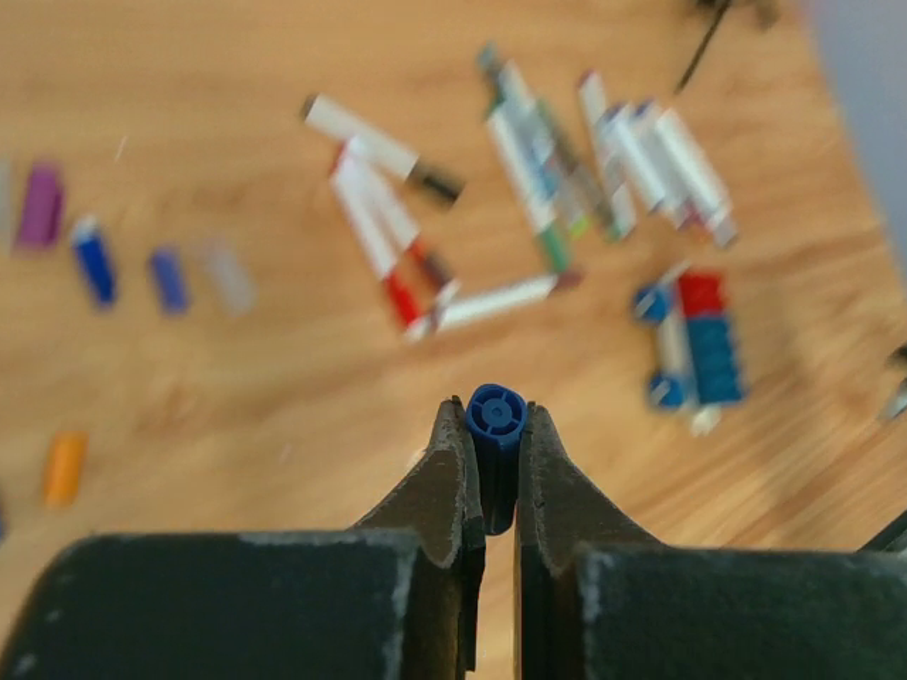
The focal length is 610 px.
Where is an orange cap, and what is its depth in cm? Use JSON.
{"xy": [65, 459], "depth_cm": 26.0}
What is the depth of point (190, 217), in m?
0.314
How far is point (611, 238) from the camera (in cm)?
45.4
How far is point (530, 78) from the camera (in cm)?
45.1
